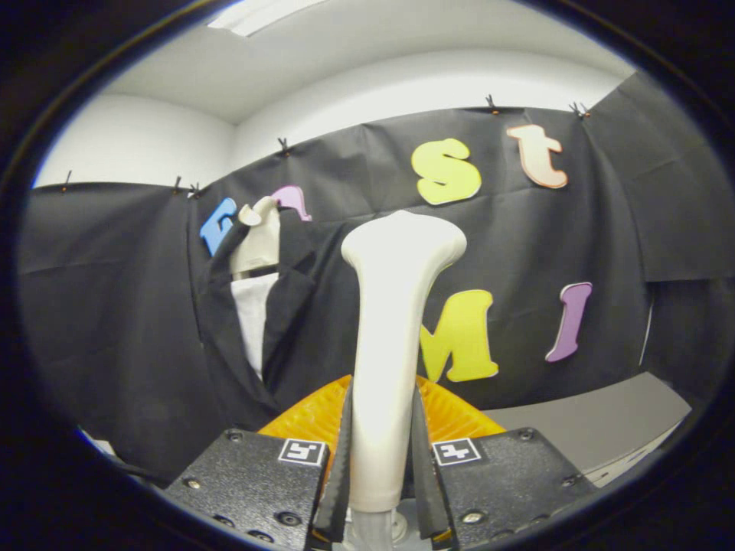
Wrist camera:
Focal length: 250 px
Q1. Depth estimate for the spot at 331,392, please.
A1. 12.0 cm.

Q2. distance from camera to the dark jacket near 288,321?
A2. 31.4 cm.

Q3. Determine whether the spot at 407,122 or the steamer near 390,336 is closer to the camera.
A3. The steamer near 390,336.

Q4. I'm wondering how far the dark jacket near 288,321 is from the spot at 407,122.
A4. 80.1 cm.

